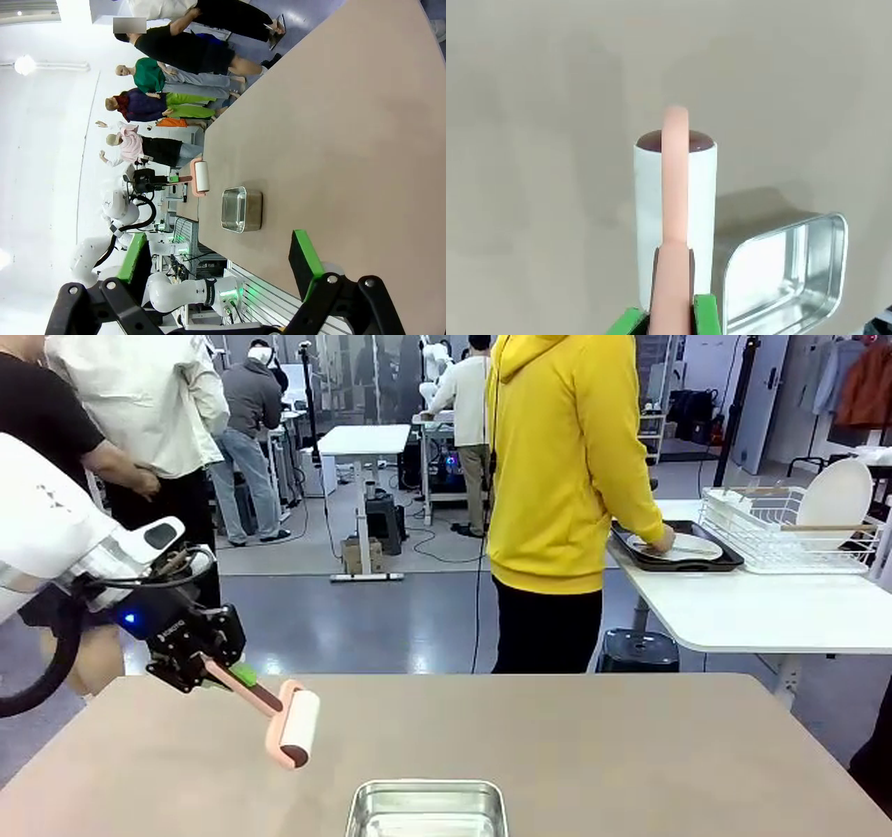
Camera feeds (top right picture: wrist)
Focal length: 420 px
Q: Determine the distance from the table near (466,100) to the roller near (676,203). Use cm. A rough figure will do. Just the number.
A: 17
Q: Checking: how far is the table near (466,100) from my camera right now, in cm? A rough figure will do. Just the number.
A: 26
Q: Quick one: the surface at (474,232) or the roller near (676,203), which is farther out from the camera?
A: surface at (474,232)
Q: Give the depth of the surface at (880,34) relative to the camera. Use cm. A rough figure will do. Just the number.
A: 55
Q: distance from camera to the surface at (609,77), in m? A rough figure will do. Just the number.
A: 0.32
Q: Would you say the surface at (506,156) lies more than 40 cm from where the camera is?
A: No.
